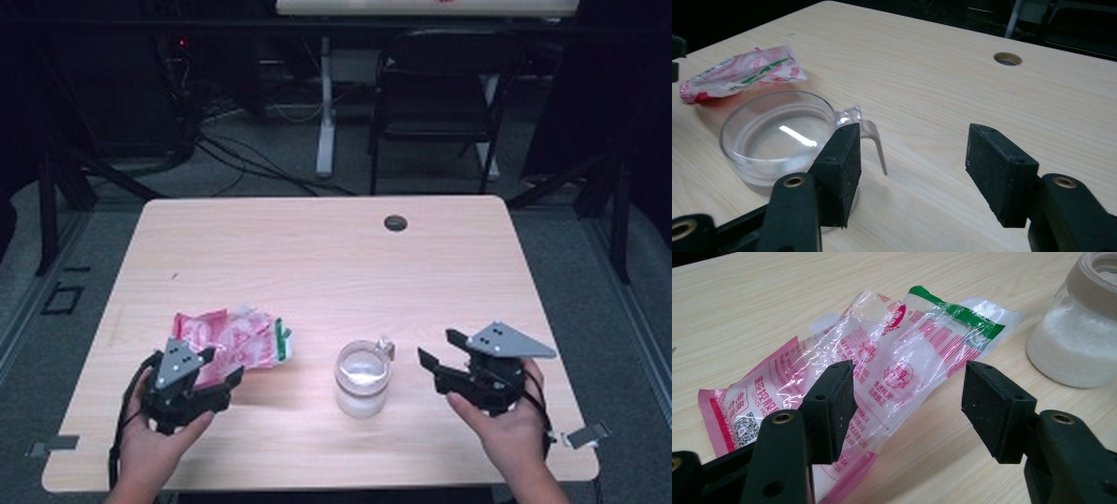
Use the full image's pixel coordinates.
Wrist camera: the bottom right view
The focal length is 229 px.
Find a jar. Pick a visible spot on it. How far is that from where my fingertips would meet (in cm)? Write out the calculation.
Where the fingertips would meet: at (914, 382), depth ≈ 11.2 cm
Jar: at (1075, 341), depth ≈ 18.5 cm
Ahead = object depth - fingertip depth = 18.5 - 11.2 = 7.3 cm
Right of the fingertips ≈ 13.8 cm
Down from the fingertips ≈ -3.2 cm
Total distance = √(ahead² + right² + down²) = √(7.3² + 13.8² + (-3.2)²) = 15.9 cm
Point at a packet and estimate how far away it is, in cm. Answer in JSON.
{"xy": [882, 357], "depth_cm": 16.2}
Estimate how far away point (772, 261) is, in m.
0.37
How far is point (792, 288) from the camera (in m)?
0.32
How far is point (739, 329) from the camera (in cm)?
27.2
